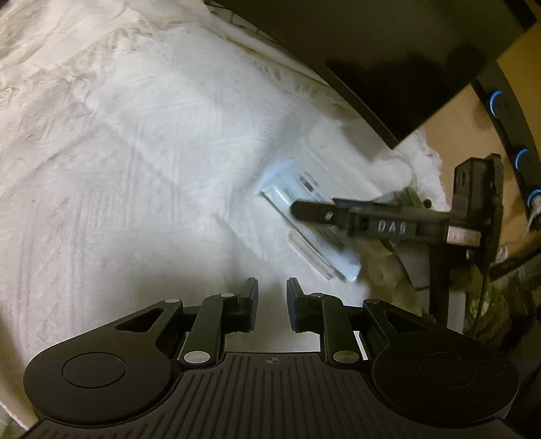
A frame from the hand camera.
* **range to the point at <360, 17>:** 23.7 cm.
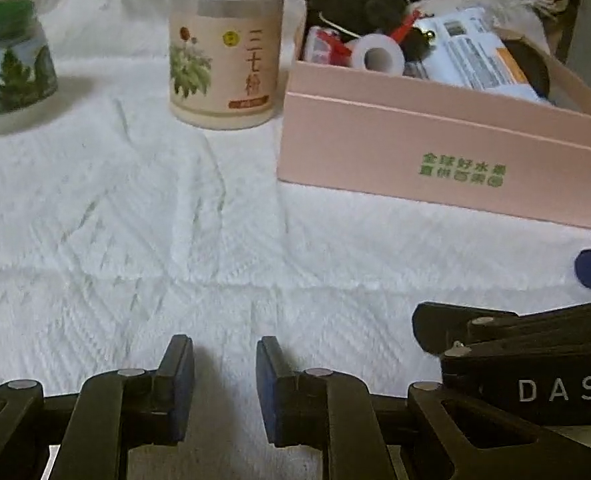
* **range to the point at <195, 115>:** 30.7 cm.
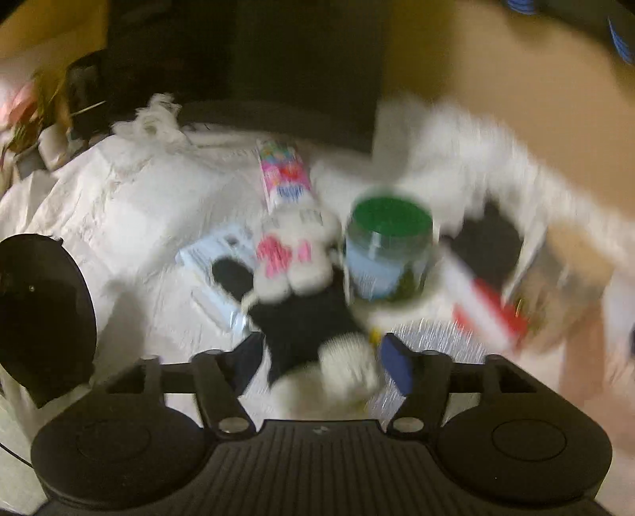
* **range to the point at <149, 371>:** 7.3 cm.
